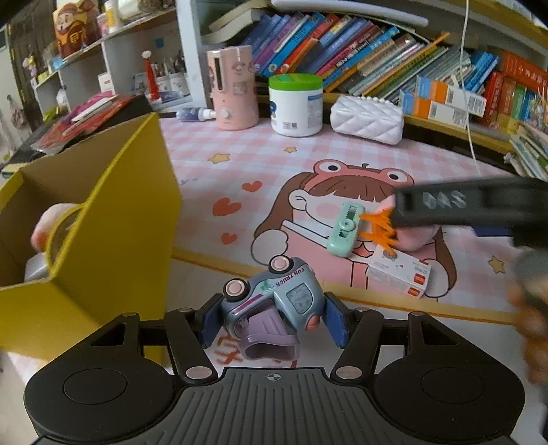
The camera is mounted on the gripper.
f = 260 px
1. How far from the green lid at <284, 82> is the small mint-green stapler remover at <343, 237> in millimeters?
271 millimetres
2. Along the viewing direction, how far away is the white quilted purse at <370, 118> in millimeters?
354 millimetres
3. Let's figure out how wide the small mint-green stapler remover at <343, 237> is. Use millimeters.
23 millimetres
4. For the yellow box at <111, 265> and the small mint-green stapler remover at <343, 237>, which is farther from the camera?
The small mint-green stapler remover
